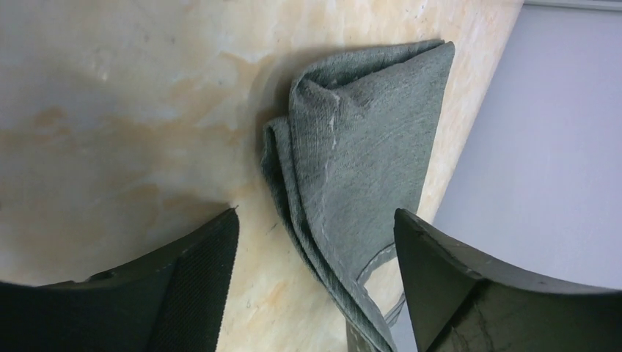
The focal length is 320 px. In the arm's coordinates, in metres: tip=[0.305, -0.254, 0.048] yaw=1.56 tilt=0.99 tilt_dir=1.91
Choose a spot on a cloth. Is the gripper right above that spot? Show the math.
Cloth: pixel (353, 169)
Going straight down, the gripper lands at: (293, 206)
Error right in the picture ≈ 0.070 m
Error up in the picture ≈ -0.016 m, ignoring height (the point only appears above the landing spot because of the viewpoint)
Picture right, in the arm's axes = (cos(yaw), sin(yaw)) = (cos(1.56), sin(1.56)) = (0.011, 1.000)
Picture up, in the arm's axes = (-sin(yaw), cos(yaw)) = (-1.000, 0.011)
Move = error right × picture right + error up × picture up = 0.070 × (0.011, 1.000) + (-0.016) × (-1.000, 0.011) = (0.017, 0.070) m
Target = tip + move = (0.305, -0.254) + (0.017, 0.070) = (0.322, -0.184) m
Length of the move = √(0.017² + 0.070²) = 0.072 m
Lined up (within 0.02 m)? 0.072 ≥ 0.02, so no
